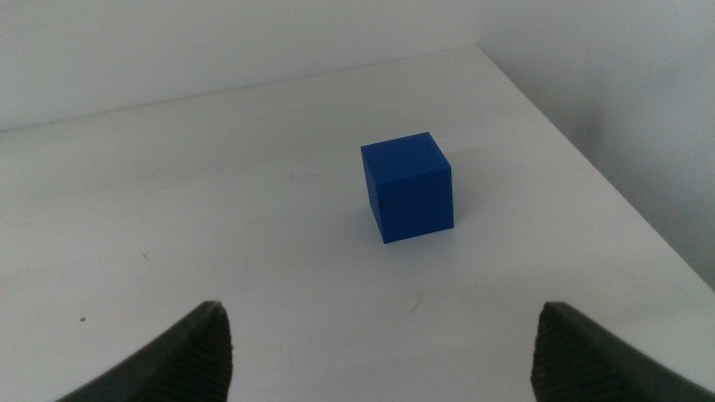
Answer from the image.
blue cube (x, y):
(408, 187)
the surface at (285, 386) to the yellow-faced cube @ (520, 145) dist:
can't see any yellow-faced cube
